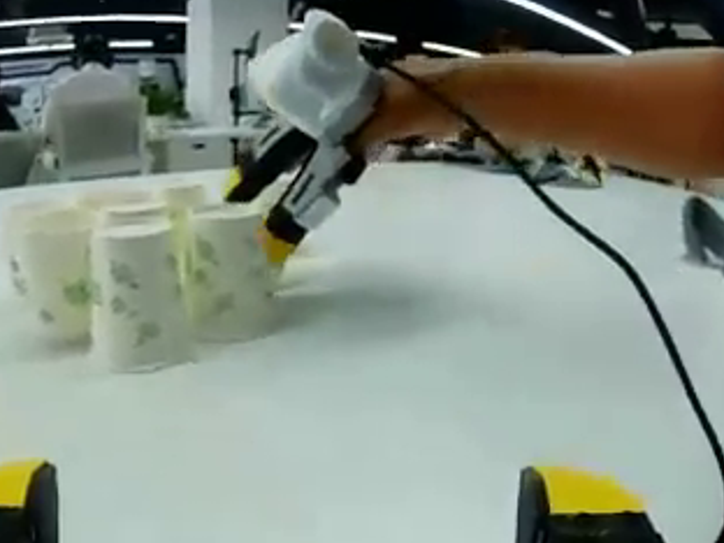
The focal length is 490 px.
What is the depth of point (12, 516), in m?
0.075
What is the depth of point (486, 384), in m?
0.276
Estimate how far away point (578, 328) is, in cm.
34.4
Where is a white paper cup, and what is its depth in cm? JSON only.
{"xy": [142, 328], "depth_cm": 28.5}
